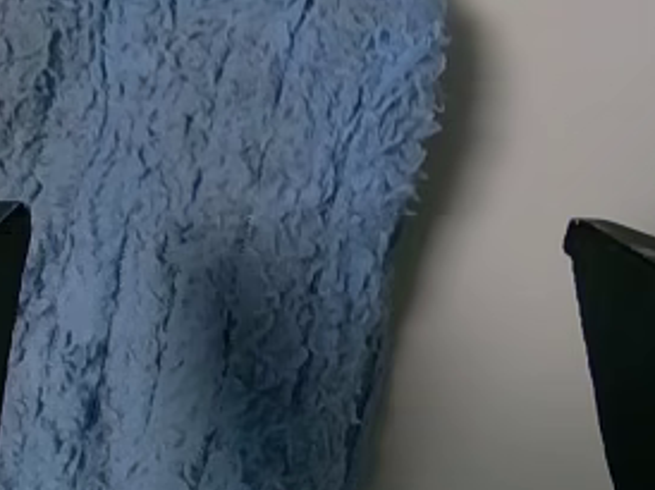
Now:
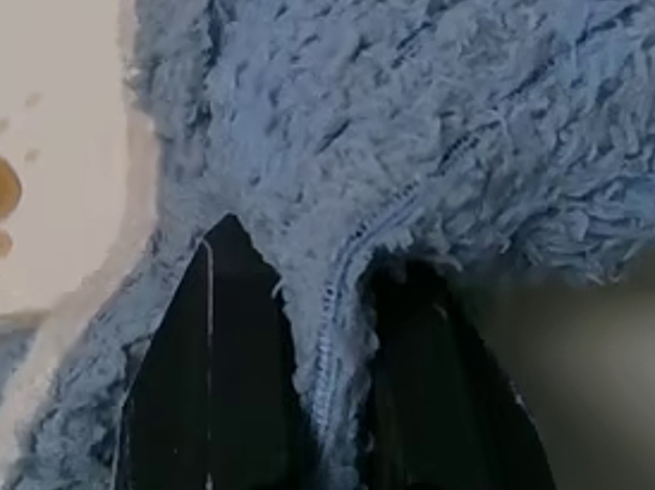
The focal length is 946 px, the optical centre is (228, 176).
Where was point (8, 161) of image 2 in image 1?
out of view
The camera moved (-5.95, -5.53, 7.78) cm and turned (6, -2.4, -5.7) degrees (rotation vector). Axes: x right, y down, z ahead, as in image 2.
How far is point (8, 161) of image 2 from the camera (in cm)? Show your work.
Same point in image 1: out of view, so can't triangulate
Estimated depth ≈ 17.5 cm
